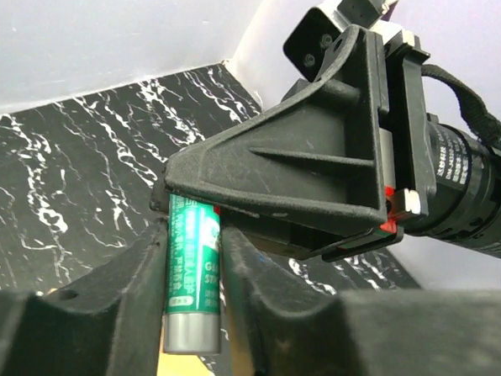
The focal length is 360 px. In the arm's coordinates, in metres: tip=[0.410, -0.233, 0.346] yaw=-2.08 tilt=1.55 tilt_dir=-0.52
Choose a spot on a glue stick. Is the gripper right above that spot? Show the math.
Glue stick: pixel (192, 265)
Going straight down, the gripper lands at: (193, 227)
Gap right in the picture ≈ -0.007 m
Gap up in the picture ≈ -0.024 m
Picture right, in the arm's axes = (cos(yaw), sin(yaw)) = (cos(-2.08), sin(-2.08)) = (-0.487, -0.873)
Picture up, in the arm's axes = (-sin(yaw), cos(yaw)) = (0.873, -0.487)
Move = gap right × picture right + gap up × picture up = -0.007 × (-0.487, -0.873) + (-0.024) × (0.873, -0.487) = (-0.018, 0.018) m
Goal = tip + move = (0.410, -0.233) + (-0.018, 0.018) = (0.392, -0.215) m
Distance to move = √((-0.018)² + 0.018²) = 0.025 m
Lined up (within 0.02 m)? 0.025 ≥ 0.02, so no
